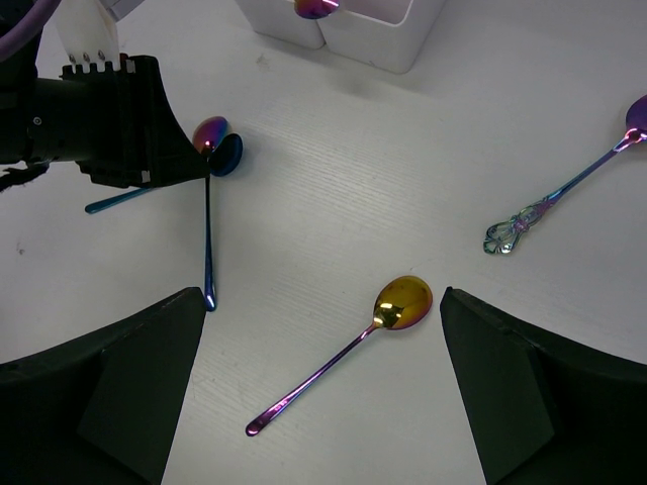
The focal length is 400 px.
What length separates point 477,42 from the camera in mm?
368

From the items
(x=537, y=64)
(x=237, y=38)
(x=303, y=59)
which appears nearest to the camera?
(x=537, y=64)

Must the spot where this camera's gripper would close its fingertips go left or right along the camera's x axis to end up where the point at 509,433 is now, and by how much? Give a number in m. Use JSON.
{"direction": "right", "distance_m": 0.045}

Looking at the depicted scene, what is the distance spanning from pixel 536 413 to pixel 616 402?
2.5 centimetres

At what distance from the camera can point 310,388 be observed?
348 millimetres

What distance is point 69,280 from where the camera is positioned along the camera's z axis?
0.438 metres

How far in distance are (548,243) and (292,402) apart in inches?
10.01

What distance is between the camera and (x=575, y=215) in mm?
320

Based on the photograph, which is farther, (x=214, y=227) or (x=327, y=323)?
(x=214, y=227)

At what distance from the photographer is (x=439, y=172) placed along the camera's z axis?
1.164ft

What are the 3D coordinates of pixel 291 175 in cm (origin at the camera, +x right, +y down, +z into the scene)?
(-2.8, -6.4, 39.1)

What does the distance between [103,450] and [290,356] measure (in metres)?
0.282

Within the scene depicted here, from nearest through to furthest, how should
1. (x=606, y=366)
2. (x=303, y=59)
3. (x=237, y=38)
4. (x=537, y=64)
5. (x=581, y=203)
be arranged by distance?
(x=606, y=366), (x=581, y=203), (x=537, y=64), (x=303, y=59), (x=237, y=38)

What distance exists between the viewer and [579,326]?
304 millimetres

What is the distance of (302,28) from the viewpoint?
1.257ft

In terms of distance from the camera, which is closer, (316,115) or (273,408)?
(273,408)

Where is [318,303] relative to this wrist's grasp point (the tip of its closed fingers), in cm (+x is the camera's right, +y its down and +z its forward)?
(-0.1, 3.6, 21.1)

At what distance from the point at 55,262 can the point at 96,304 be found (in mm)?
80

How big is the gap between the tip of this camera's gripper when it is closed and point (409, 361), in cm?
21.3

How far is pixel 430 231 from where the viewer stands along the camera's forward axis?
1.139 feet

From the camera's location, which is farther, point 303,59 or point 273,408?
point 303,59

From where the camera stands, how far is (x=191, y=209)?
41.4cm

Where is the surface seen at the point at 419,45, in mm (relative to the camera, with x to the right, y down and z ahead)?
(93, -182, 370)

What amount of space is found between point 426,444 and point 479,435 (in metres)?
0.235

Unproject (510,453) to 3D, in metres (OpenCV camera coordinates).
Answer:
(0.045, 0.051, 0.094)

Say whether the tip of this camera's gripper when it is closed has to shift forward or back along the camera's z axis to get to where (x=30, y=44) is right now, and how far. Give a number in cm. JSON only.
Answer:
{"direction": "forward", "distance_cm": 5.8}

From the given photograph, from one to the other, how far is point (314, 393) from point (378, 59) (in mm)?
312
